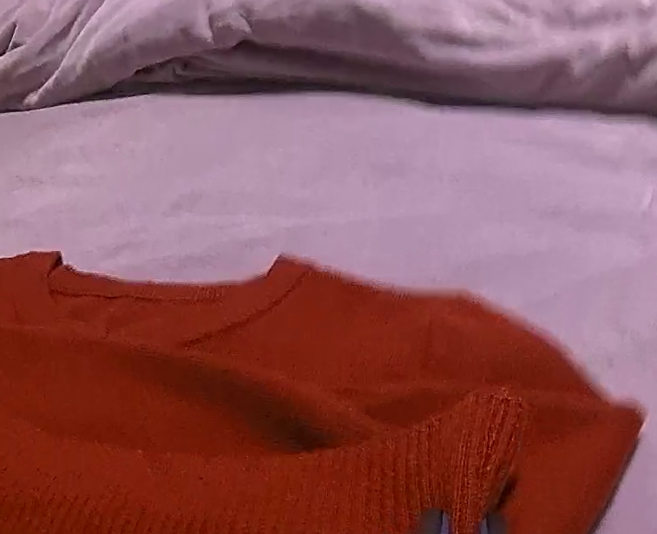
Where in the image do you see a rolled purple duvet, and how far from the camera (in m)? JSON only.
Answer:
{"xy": [367, 38], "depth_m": 0.727}

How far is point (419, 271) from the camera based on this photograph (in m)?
0.368

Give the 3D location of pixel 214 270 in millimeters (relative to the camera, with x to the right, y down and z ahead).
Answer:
(-69, 1, 388)

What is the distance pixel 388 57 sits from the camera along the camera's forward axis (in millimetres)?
730

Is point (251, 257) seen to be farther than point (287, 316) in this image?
Yes

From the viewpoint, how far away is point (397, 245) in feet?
1.311

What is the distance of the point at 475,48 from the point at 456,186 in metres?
0.290

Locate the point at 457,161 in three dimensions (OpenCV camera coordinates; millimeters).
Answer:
(106, -91, 537)

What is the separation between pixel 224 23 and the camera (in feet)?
2.589

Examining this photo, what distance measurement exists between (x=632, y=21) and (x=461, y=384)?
24.88 inches

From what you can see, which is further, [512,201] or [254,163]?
[254,163]

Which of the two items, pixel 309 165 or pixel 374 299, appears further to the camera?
pixel 309 165

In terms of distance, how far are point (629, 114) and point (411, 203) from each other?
0.385 metres

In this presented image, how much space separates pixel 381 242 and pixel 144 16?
0.610m

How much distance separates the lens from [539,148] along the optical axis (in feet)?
1.861

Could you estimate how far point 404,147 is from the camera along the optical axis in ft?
1.887

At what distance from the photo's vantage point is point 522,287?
1.133 feet

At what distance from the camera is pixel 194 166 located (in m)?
0.563
